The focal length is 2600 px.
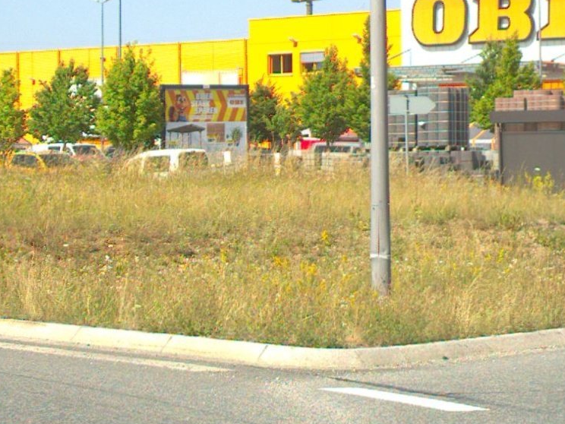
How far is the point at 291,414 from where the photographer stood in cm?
1339

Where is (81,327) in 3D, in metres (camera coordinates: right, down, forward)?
(-1.44, 0.82, 18.68)

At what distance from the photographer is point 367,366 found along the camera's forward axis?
16727 millimetres

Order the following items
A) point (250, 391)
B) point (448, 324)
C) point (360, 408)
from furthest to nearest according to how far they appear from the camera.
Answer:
point (448, 324)
point (250, 391)
point (360, 408)

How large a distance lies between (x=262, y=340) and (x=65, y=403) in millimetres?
3584

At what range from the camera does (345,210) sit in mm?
33229

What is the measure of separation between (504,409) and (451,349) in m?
3.81

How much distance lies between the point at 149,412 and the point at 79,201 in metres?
18.5

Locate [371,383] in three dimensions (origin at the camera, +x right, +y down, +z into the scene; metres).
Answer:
(0.52, 1.00, 15.28)

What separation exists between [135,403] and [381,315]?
4.47 metres

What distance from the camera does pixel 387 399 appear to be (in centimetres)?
1426

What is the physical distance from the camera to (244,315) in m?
18.3

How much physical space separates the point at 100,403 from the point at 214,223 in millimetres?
17996

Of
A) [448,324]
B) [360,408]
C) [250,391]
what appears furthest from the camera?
[448,324]

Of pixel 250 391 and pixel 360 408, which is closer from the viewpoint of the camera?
pixel 360 408

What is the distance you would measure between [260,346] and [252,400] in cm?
301

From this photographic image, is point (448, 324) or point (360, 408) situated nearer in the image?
point (360, 408)

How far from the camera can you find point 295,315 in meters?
18.1

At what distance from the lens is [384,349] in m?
17.0

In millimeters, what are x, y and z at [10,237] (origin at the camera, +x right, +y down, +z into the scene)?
(-3146, 295, 30043)

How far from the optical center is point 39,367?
1607 centimetres

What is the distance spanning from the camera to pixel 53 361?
16.7 meters
